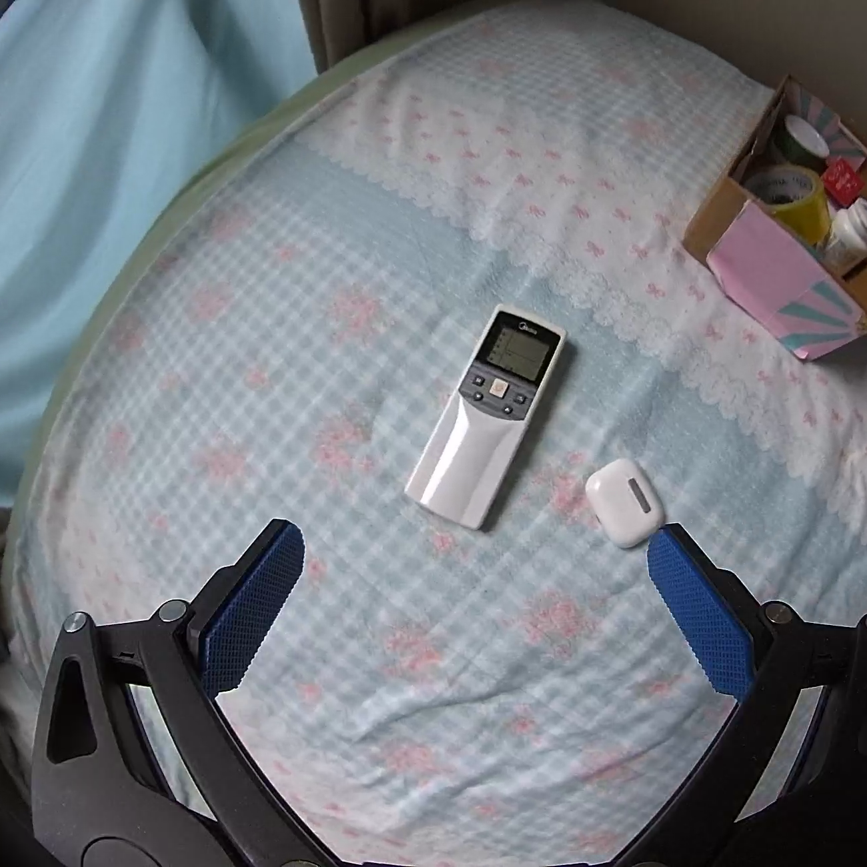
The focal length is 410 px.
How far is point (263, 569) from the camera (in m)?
0.09
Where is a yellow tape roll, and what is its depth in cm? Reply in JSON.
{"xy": [790, 191], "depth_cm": 26.4}
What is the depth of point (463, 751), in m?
0.23
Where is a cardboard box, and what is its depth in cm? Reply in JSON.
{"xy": [764, 266], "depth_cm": 25.1}
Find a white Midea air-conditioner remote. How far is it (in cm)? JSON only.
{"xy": [464, 461], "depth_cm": 27.1}
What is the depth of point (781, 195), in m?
0.27
